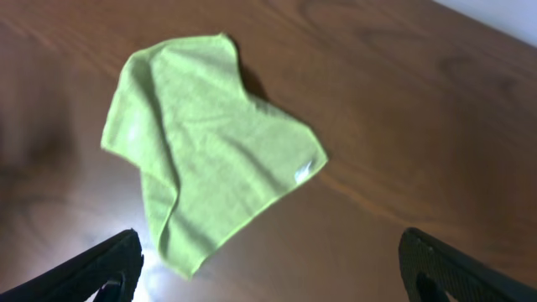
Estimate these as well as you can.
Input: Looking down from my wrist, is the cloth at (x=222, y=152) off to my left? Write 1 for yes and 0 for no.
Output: 1
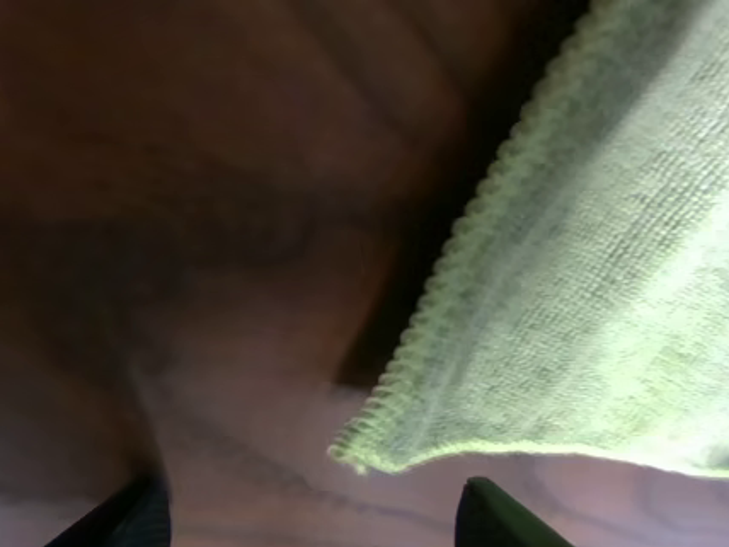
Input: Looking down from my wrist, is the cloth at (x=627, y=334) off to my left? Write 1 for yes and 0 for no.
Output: 0
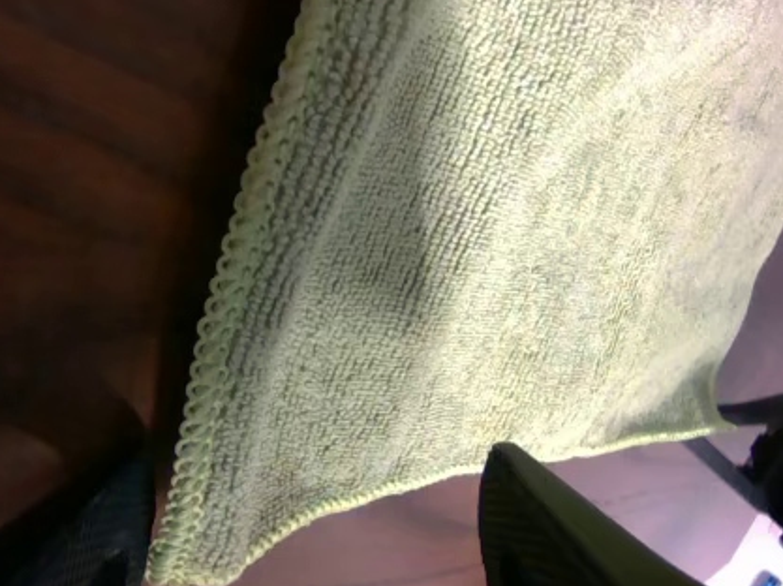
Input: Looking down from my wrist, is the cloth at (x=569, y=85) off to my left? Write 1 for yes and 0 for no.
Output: 0
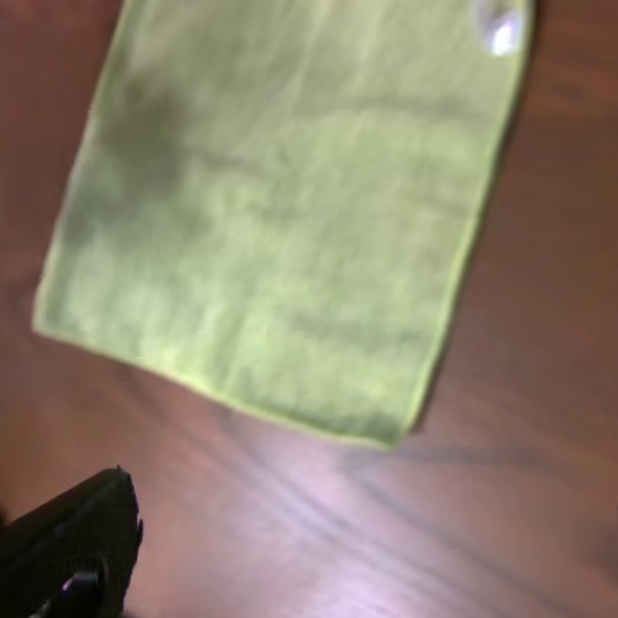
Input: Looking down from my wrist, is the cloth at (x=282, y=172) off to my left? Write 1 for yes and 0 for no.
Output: 1
